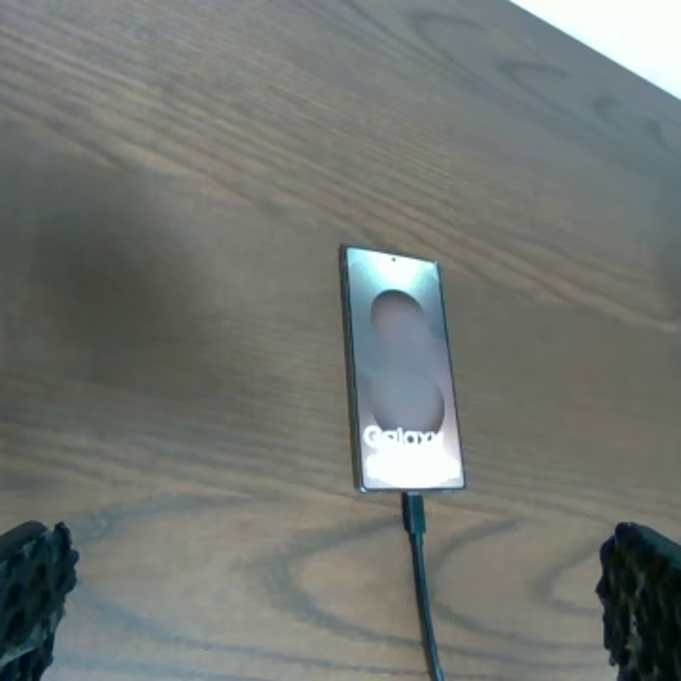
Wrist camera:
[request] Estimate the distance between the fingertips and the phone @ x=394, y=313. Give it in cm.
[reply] 32.4 cm
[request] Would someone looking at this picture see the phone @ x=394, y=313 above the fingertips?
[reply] yes
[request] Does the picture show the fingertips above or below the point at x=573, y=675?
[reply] above
